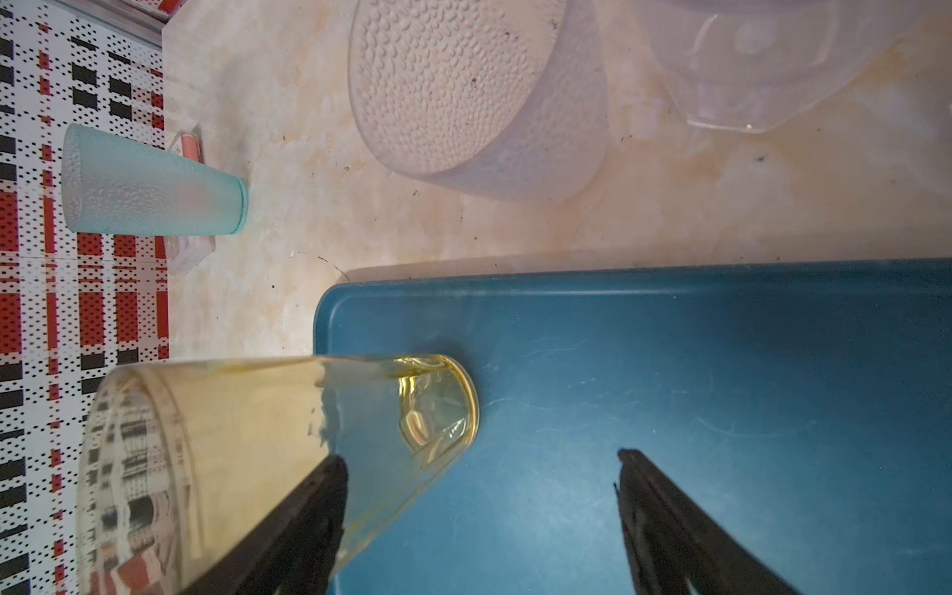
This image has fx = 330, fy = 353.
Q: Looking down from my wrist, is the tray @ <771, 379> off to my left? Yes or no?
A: no
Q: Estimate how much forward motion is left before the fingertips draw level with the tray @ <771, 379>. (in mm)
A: 40 mm
